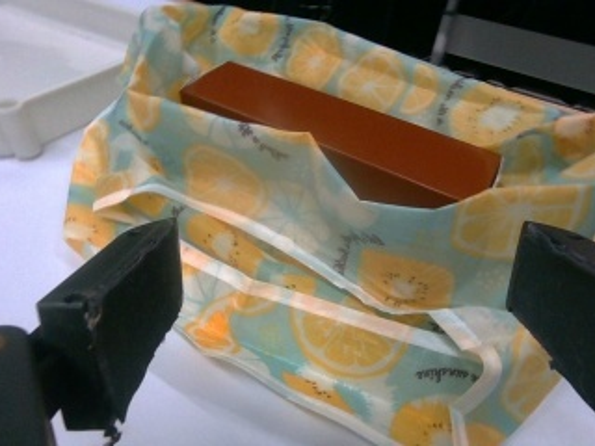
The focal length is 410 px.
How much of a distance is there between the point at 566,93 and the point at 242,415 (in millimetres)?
1990

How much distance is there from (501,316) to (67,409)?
146 millimetres

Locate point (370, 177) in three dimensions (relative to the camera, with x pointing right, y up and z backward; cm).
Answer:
(3.8, 2.3, -20.6)

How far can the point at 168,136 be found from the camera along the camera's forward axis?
0.662 feet

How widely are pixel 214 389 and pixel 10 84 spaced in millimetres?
338

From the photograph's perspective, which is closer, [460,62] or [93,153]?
[93,153]

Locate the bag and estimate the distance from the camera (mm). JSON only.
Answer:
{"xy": [283, 231], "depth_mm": 200}

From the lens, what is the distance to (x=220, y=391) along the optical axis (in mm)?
167

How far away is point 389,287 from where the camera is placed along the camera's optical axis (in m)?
0.173

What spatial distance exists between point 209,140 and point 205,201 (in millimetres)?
37

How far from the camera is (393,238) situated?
14.7cm

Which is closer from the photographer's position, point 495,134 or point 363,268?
point 363,268

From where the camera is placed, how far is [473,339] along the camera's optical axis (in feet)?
0.501

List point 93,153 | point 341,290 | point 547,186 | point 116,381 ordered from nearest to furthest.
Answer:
point 116,381 → point 547,186 → point 341,290 → point 93,153

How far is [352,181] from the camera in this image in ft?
0.705

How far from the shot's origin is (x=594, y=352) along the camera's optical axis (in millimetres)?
69

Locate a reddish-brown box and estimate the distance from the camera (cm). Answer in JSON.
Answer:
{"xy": [348, 127], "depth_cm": 22.3}

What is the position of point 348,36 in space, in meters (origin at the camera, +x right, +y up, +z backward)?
(0.036, 0.131, -0.281)

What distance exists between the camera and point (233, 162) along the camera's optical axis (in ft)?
0.651
